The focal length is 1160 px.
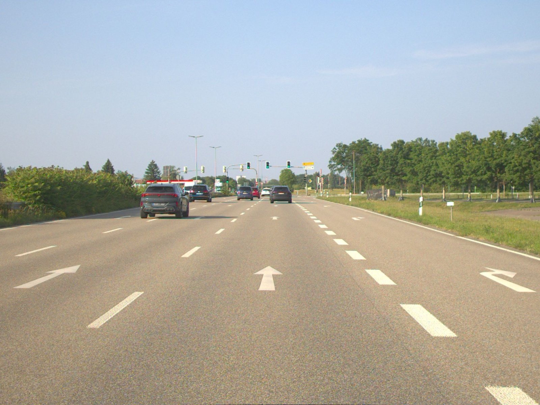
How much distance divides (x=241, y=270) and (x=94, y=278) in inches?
113

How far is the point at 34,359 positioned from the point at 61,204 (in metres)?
40.9

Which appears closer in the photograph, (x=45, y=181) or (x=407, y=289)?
(x=407, y=289)

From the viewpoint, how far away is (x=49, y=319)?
12995 mm

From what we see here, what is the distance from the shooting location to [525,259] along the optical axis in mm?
23876

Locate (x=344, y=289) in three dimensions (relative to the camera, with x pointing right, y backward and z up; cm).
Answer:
(109, -1704, -128)

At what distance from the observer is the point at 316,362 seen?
10.1 m

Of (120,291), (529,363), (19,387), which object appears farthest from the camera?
(120,291)

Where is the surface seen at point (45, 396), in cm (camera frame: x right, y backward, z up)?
(-162, -836, -139)

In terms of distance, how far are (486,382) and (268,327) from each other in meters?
3.73

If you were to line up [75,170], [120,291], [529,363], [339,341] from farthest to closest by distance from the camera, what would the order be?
[75,170] → [120,291] → [339,341] → [529,363]

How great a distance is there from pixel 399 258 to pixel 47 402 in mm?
16601

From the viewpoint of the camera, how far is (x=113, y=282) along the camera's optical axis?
58.5 ft

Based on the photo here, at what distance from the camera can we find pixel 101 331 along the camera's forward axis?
39.1 ft

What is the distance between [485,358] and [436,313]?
11.6ft

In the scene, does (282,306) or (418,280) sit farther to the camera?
(418,280)

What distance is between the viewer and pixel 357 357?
10.4 m

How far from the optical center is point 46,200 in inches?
1966

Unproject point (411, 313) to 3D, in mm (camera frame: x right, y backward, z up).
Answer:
(1705, -13882, -1322)

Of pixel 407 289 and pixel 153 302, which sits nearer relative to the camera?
pixel 153 302

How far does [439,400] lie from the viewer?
838cm

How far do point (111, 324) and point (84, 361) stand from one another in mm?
2637

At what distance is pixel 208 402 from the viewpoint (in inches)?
321
